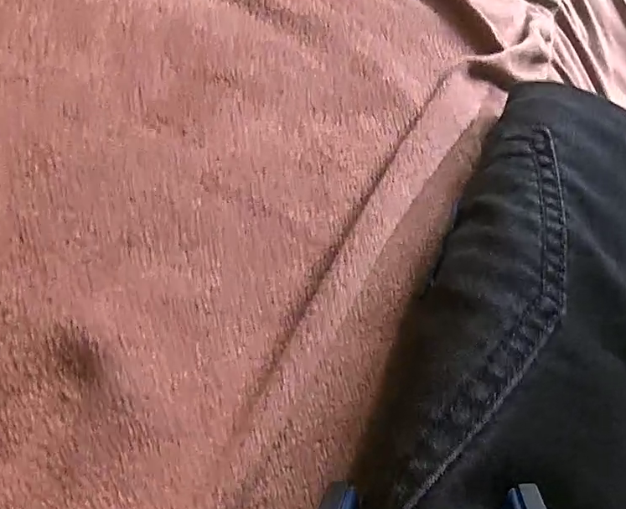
[request] Which is at less depth: the surface at <477, 61> or the brown blanket at <131, 158>?
[reply] The brown blanket at <131, 158>
[request] Is the surface at <244, 77> in front of the surface at <499, 61>, as seen from the camera?
[reply] Yes
[request] Estimate the camera's range to the surface at <532, 30>. Answer in m.
[reply] 0.282 metres
[request] Give me the range from the camera to the surface at <200, 444>. Answer in m.
[reply] 0.108 metres
[request] whether the surface at <546, 251> is farther from the viewer than the surface at <487, 502>
[reply] Yes
[request] How much is the distance from the surface at <487, 502> to the brown blanket at <131, 158>? Answer in m.
[reply] 0.120 metres
